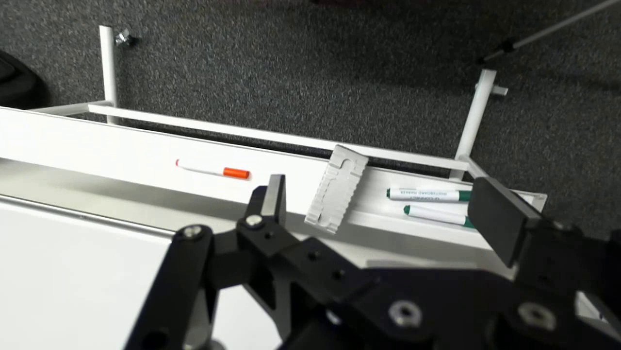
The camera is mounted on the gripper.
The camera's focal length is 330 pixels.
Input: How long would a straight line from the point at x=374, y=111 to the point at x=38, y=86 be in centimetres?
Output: 138cm
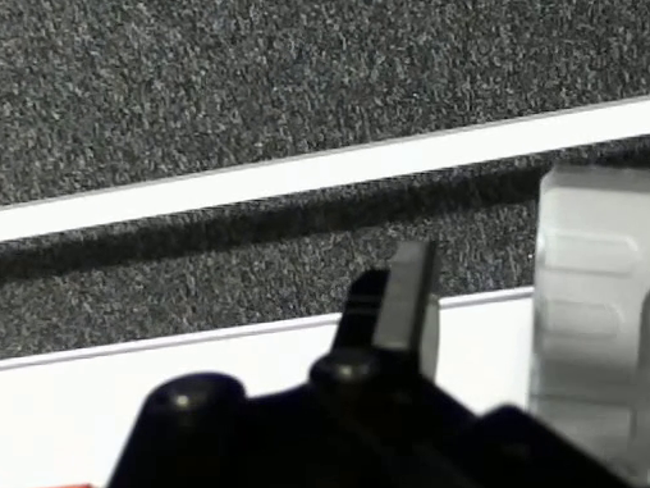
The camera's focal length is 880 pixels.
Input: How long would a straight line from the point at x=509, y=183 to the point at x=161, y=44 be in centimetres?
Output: 38cm
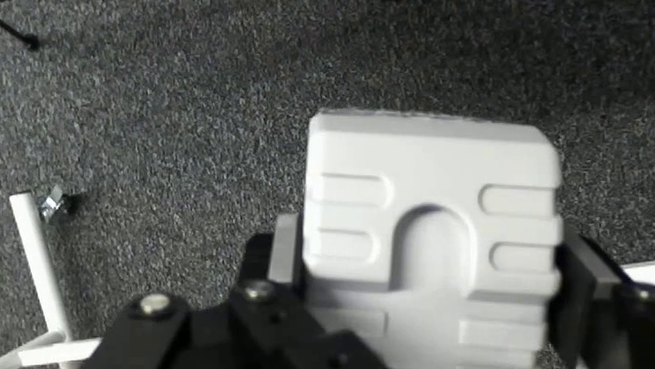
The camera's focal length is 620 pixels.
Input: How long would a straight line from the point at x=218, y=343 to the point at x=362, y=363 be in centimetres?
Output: 4cm
